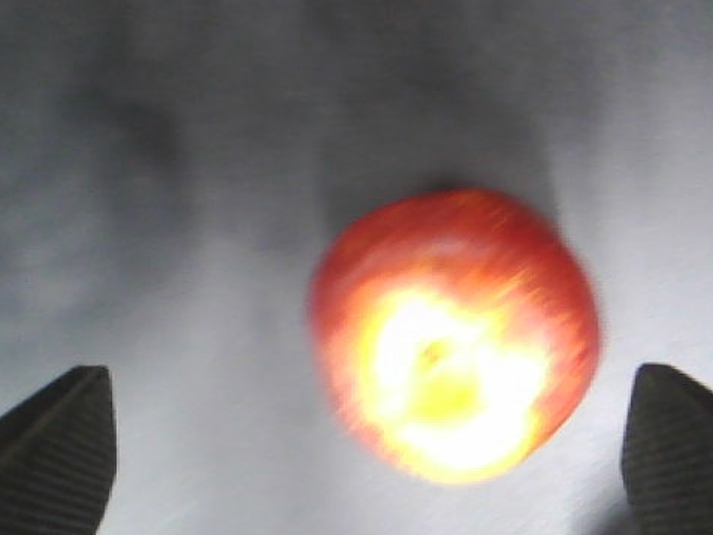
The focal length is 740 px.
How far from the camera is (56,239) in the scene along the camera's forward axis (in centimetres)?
27.5

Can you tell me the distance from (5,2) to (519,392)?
217 millimetres

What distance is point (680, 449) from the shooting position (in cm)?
10.1

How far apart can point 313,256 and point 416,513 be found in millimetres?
96

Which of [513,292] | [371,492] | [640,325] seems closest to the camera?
[513,292]

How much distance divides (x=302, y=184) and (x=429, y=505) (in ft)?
0.392

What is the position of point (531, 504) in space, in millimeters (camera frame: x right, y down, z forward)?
(59, 80, 257)

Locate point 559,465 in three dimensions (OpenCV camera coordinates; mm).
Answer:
(68, 66, 254)

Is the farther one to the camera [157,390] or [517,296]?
[157,390]

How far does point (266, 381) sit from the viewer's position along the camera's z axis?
0.887ft

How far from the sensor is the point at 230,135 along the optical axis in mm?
260

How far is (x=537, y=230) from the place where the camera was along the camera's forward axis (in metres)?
0.172

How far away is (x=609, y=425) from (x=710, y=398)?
15.0 centimetres

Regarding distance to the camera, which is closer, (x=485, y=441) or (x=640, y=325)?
(x=485, y=441)

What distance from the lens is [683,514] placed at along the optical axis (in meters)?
0.101

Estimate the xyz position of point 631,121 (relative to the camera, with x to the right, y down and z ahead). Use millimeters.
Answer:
(87, -46, 236)

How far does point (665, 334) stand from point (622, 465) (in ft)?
0.447

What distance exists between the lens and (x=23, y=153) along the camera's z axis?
268 mm

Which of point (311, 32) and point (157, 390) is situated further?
point (157, 390)

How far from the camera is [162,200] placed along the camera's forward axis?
0.267 meters

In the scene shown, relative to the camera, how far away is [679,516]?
0.102 m

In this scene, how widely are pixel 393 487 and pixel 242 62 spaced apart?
15.6 centimetres

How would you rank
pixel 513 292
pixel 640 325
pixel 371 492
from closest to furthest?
pixel 513 292 < pixel 640 325 < pixel 371 492
